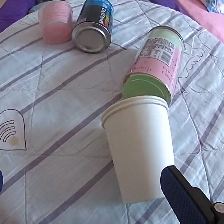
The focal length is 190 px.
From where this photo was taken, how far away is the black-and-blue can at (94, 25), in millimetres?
About 270mm.
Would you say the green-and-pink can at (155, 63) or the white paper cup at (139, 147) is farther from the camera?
The green-and-pink can.
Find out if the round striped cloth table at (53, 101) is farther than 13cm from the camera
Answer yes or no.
Yes.
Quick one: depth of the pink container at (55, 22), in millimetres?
About 285mm.
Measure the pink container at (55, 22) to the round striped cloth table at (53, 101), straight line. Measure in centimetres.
About 14.3cm.
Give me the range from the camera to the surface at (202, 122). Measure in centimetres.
About 25.0cm.
